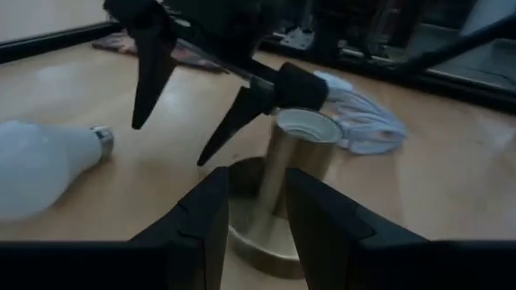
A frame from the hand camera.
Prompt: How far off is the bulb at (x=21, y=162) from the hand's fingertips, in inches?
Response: 5.1 in.

